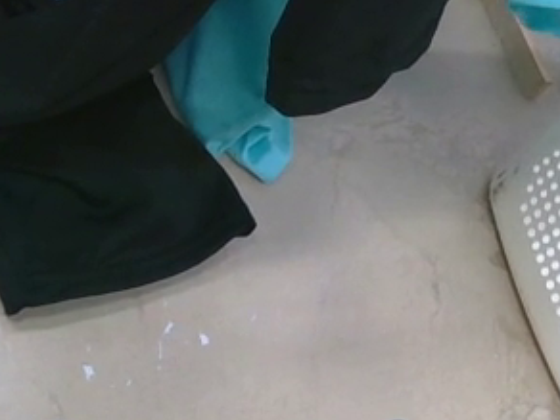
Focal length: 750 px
Next: pixel 62,87 or pixel 438,96, which is closer to the camera?
(a) pixel 62,87 (b) pixel 438,96
a
Relative to the camera, is pixel 263,277 nearer than pixel 470,98?
(a) Yes (b) No
a
What distance separates pixel 263,277 from pixel 62,87?
(a) 35.0 centimetres (b) 4.4 centimetres (c) 17.5 centimetres (d) 8.8 centimetres
c
distance from pixel 152,282 to pixel 54,223?
(a) 6.4 centimetres (b) 4.3 centimetres (c) 2.9 centimetres (d) 9.4 centimetres
a
